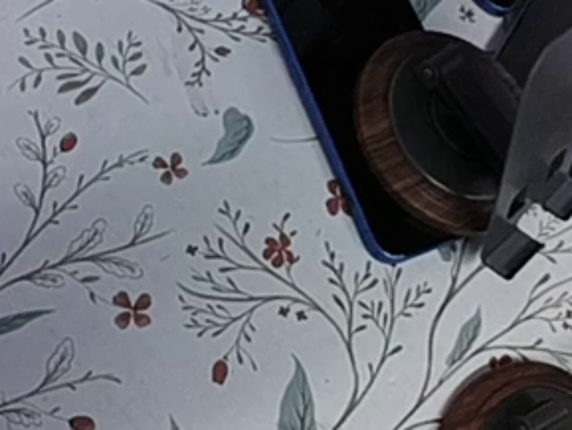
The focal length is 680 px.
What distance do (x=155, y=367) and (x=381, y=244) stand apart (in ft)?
0.313

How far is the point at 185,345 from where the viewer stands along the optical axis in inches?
8.80

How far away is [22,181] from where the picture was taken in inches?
8.81

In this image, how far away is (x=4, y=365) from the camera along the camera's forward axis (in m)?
0.201

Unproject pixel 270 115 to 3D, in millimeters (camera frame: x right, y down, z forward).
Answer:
(-6, -39, 265)

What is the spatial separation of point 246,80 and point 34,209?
9.9 centimetres

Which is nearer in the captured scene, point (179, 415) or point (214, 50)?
point (179, 415)

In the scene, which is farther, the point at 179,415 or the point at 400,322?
the point at 400,322

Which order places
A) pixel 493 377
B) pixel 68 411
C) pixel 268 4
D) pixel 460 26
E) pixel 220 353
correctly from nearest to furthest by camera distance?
pixel 68 411 < pixel 220 353 < pixel 493 377 < pixel 268 4 < pixel 460 26

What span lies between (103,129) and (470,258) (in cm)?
15.4

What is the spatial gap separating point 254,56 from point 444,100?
0.080 m

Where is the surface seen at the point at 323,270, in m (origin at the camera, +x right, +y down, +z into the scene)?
(0.014, 0.021, 0.250)

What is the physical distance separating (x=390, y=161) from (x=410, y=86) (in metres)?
0.034

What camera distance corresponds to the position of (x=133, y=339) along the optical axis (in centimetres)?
21.8

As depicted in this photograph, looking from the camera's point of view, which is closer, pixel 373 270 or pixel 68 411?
pixel 68 411

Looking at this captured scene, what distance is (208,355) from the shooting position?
0.225 m

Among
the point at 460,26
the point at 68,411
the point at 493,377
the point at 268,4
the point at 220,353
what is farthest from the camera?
the point at 460,26

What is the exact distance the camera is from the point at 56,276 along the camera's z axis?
21.7 centimetres

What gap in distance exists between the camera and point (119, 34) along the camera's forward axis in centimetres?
25.6

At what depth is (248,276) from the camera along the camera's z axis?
9.41 inches

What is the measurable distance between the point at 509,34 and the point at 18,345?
26.4cm

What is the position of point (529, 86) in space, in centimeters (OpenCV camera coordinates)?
(7.7, -4.0, 20.1)

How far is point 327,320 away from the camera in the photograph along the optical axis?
243mm
